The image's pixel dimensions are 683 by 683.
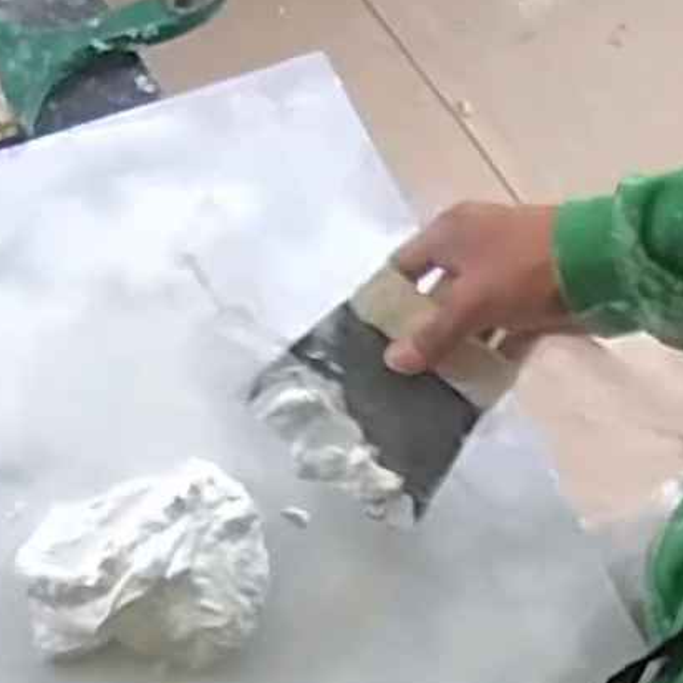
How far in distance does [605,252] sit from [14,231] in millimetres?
332

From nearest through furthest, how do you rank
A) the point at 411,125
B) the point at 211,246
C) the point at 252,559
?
1. the point at 252,559
2. the point at 211,246
3. the point at 411,125

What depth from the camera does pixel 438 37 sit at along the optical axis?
177.8 centimetres

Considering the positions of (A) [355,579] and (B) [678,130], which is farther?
(B) [678,130]

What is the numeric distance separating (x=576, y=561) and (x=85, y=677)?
0.250 m

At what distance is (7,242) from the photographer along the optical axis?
64.1cm

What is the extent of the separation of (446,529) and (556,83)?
1325 mm

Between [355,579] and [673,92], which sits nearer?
[355,579]

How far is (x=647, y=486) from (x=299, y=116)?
0.910 m

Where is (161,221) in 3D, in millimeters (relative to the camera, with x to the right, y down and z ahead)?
(-102, -68, 656)

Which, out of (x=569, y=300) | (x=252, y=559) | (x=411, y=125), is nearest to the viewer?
(x=569, y=300)

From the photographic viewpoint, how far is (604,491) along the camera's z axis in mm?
1459

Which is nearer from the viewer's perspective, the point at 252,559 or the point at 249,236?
the point at 252,559

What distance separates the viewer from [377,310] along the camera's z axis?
0.577 metres

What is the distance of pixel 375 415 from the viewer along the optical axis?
1.852ft

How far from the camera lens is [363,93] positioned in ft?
5.637

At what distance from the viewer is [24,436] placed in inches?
23.38

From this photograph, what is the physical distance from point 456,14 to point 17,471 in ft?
4.492

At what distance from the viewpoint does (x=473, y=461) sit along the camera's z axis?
24.26 inches

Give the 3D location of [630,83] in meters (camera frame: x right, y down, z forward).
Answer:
(0.439, -0.393, 1.812)

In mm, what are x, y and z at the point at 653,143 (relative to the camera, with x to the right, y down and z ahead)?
(473, -301, 1808)

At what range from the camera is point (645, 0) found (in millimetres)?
1852

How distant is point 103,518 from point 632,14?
59.49 inches
